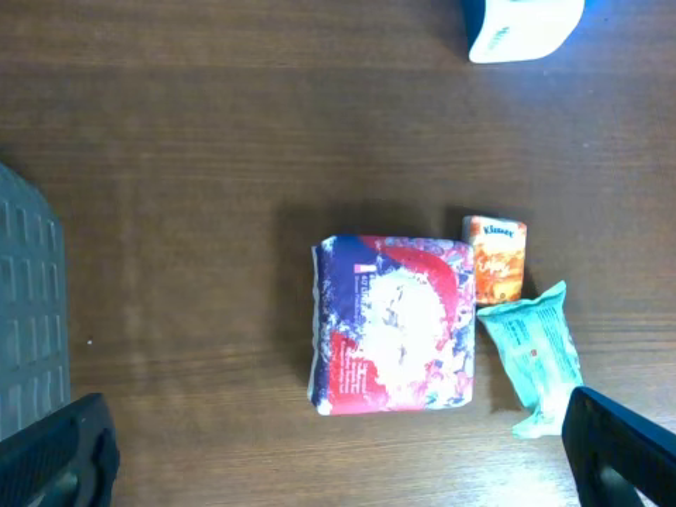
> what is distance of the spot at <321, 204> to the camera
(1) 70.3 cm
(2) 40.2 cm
(2)
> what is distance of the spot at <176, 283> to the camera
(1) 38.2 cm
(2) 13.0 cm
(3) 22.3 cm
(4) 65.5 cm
(1)
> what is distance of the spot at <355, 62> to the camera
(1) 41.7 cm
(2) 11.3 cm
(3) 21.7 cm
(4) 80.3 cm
(1)
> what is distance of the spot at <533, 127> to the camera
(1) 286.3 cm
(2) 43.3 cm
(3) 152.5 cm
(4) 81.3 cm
(2)
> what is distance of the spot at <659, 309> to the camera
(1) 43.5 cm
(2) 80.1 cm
(1)
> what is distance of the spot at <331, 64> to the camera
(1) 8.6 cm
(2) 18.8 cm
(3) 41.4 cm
(3)
